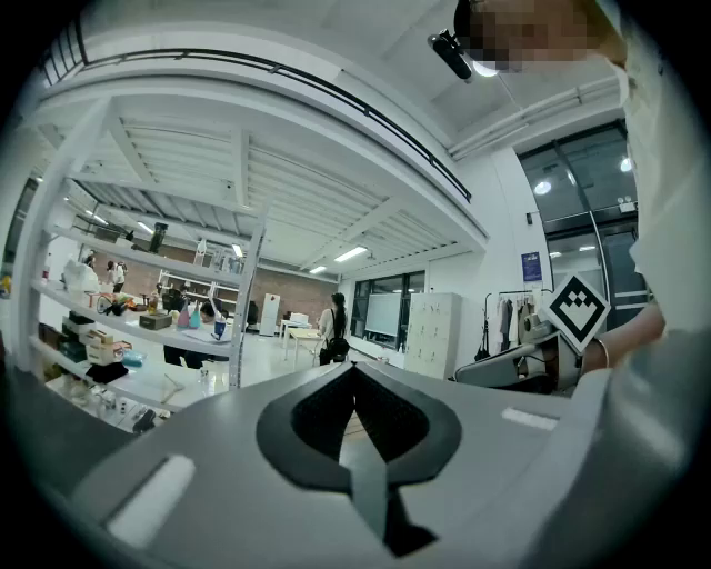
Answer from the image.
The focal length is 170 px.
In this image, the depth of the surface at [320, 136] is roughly 1.09 metres.
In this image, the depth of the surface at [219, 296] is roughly 4.66 metres.
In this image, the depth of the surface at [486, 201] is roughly 2.71 metres.
